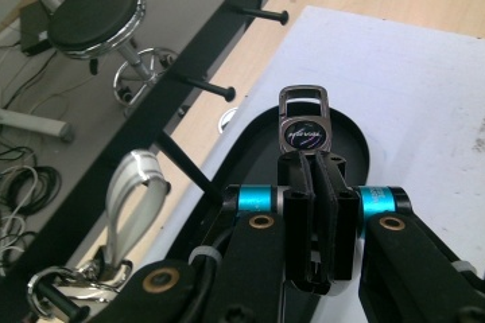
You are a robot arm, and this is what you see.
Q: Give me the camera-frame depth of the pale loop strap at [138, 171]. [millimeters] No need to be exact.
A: 120
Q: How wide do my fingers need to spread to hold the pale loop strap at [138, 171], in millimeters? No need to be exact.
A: 25
